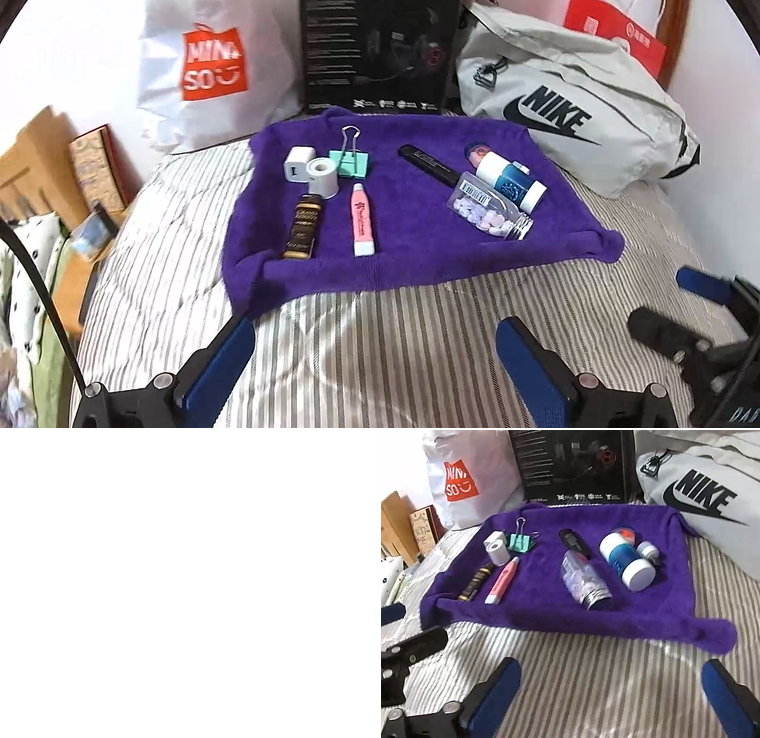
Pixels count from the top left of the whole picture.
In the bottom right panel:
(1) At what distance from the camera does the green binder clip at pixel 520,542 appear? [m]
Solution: Roughly 0.353 m.
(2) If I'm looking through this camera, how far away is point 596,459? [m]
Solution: Roughly 0.358 m.
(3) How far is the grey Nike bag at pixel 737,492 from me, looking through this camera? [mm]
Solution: Roughly 201 mm.
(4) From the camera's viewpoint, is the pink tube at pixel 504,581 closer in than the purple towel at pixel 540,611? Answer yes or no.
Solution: No.
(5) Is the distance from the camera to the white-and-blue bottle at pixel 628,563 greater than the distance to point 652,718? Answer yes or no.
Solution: Yes.
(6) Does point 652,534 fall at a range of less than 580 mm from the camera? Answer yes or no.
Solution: Yes.
